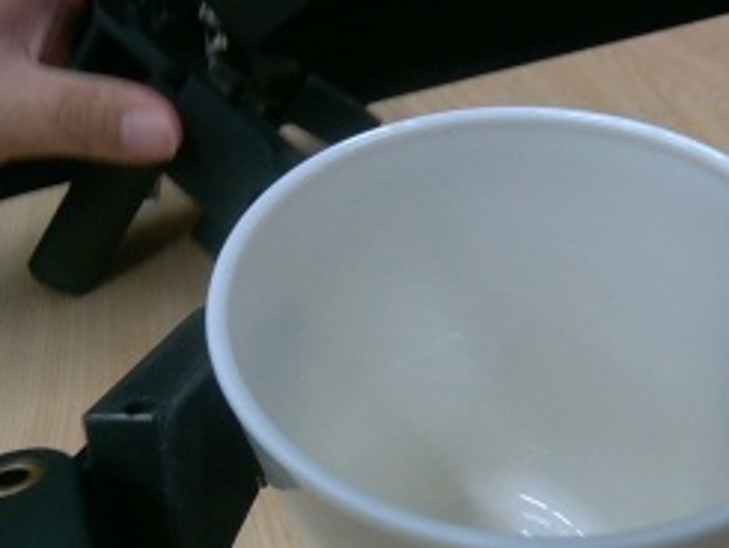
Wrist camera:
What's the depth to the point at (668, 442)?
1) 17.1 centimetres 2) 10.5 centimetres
2
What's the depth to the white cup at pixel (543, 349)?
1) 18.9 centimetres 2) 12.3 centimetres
2
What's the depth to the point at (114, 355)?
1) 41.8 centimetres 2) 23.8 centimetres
2
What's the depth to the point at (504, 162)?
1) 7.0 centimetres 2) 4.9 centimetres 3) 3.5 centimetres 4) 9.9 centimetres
4
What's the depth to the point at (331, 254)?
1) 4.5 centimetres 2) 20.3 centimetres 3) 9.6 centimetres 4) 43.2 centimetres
3
